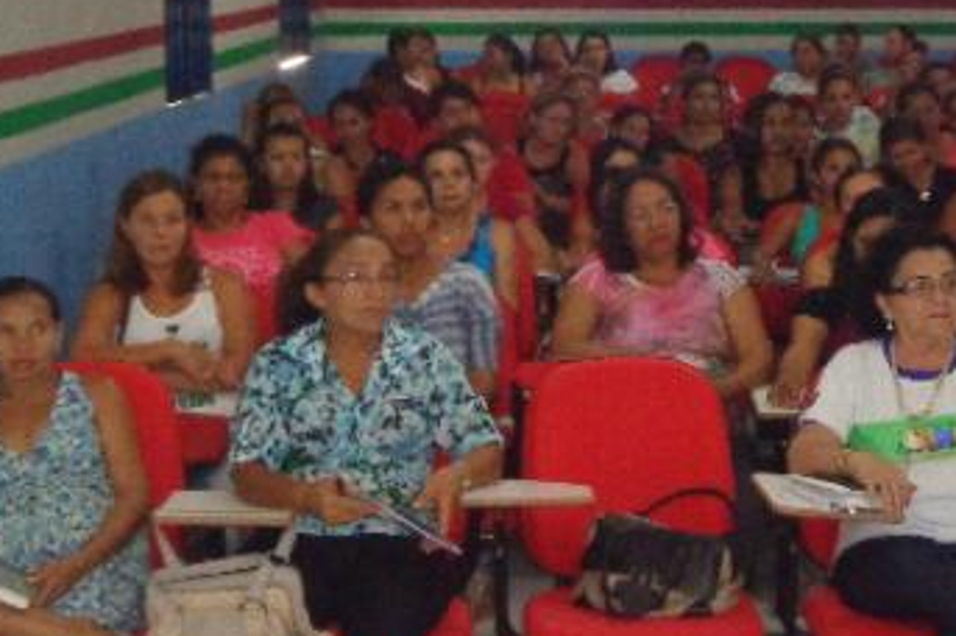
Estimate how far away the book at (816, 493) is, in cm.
430.5
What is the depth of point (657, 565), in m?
4.418
